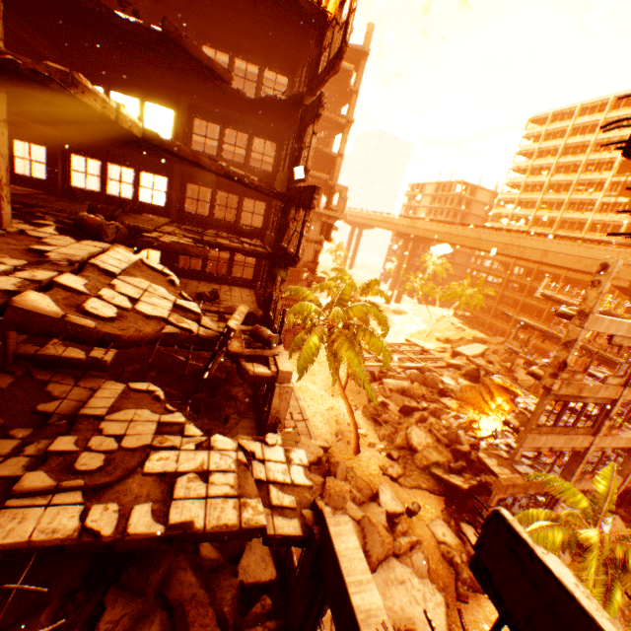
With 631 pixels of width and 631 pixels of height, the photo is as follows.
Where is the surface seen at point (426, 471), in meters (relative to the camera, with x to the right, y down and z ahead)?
(7.34, 10.34, 20.88)

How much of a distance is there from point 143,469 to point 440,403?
29090 millimetres

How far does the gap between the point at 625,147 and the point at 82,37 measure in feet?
51.4

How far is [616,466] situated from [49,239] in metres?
30.7

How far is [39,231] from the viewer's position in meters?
7.12

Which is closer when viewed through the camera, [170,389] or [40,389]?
[40,389]

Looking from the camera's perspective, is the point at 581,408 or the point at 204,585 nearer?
the point at 204,585

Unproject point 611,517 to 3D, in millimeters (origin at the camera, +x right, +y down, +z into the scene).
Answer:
(17475, 11893, 18609)

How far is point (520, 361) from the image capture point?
45312 millimetres

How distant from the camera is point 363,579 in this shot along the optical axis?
4.61 metres

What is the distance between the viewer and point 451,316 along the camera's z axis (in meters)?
72.9

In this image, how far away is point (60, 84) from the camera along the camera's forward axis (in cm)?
472

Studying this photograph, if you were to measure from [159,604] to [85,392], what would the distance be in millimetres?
5049

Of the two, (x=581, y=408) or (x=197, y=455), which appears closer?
(x=197, y=455)

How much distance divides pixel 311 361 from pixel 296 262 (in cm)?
874

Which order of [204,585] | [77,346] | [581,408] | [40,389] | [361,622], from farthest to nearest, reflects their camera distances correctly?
[581,408] > [77,346] > [40,389] > [204,585] > [361,622]

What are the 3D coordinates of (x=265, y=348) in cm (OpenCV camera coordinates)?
(-167, 111, 1059)

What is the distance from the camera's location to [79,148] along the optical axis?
1445 centimetres

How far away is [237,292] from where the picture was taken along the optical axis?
1730 centimetres

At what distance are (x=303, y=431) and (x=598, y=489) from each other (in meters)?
15.6

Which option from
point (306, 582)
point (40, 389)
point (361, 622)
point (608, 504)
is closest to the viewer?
point (361, 622)

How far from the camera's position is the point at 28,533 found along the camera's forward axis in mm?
4277

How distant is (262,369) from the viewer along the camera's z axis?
999cm
